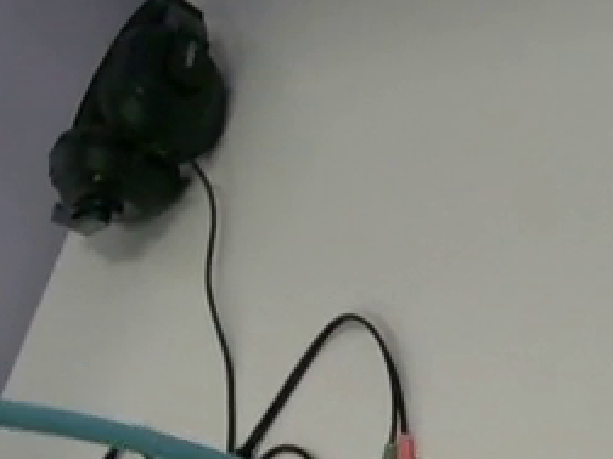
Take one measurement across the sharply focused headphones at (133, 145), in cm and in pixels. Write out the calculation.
Physical size ≈ 14.9 cm
Endpoints: (84, 232), (203, 25)
Size in pixels = √((203 − 84)² + (232 − 25)²) = 239 px
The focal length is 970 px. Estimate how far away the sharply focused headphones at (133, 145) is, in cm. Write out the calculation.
Distance from the camera = focal length × physical size ÷ size in pixels = 970 × 14.9 ÷ 239 = 60.5 cm
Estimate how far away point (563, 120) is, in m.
0.375
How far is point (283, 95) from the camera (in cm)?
55.5
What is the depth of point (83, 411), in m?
0.606
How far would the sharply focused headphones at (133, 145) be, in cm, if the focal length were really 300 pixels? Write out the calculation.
Distance from the camera = focal length × physical size ÷ size in pixels = 300 × 14.9 ÷ 239 = 18.7 cm
